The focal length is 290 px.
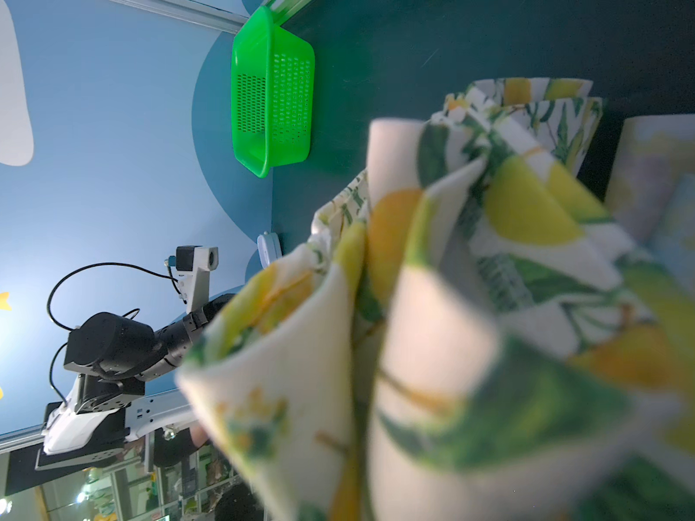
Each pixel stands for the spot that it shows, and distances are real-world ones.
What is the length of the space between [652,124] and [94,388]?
0.57m

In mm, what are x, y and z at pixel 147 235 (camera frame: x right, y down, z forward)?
(-519, -61, 750)

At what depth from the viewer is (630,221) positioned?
17.0cm

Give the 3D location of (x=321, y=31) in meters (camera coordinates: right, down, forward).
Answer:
(-0.046, -0.373, 0.497)

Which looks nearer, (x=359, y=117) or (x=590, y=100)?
(x=590, y=100)

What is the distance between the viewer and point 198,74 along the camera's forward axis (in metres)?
0.68

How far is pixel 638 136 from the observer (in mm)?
165

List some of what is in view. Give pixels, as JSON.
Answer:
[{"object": "green mesh basket", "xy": [274, 90]}, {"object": "bunched lemon cloth", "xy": [470, 293]}]

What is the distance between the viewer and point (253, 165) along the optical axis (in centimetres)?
60.8

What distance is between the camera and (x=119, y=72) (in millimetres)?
605

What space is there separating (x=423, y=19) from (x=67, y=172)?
30.06 inches

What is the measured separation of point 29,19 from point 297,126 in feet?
1.74

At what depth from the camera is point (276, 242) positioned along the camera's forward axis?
0.78 meters

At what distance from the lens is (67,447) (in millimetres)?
432

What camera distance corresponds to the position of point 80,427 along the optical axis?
39.6cm

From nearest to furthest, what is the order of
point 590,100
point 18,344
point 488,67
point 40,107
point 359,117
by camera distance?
point 590,100
point 488,67
point 359,117
point 40,107
point 18,344

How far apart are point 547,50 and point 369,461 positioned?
265 millimetres

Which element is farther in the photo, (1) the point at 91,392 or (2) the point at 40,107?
(2) the point at 40,107
